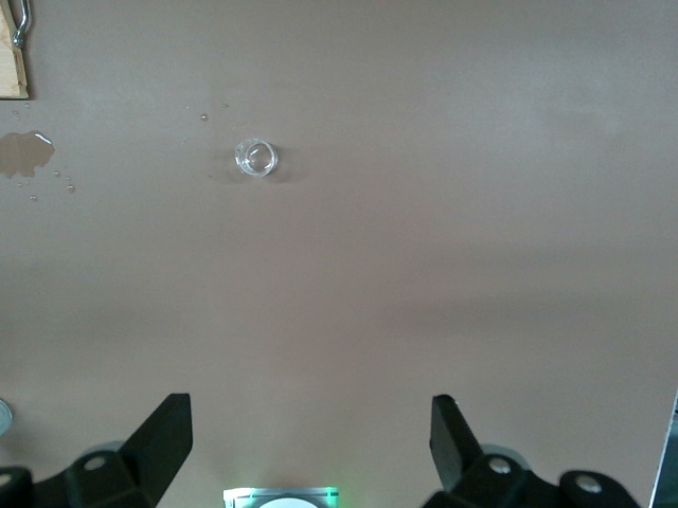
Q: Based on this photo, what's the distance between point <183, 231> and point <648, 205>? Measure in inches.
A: 27.5 inches
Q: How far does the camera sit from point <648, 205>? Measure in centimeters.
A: 61.7 centimeters
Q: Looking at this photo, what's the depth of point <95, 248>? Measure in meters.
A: 0.595 meters
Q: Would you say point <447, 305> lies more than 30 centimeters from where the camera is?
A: Yep
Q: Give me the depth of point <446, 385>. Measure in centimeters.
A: 67.4 centimeters
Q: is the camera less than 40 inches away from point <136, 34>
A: Yep
